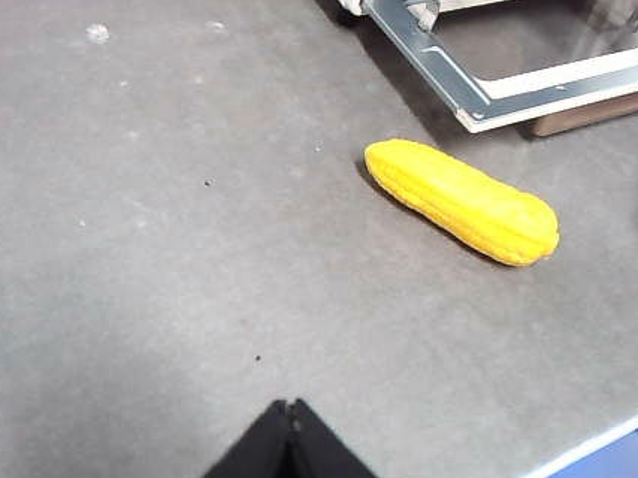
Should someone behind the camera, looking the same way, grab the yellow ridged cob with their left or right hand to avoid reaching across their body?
right
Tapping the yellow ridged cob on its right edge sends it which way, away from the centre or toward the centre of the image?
toward the centre
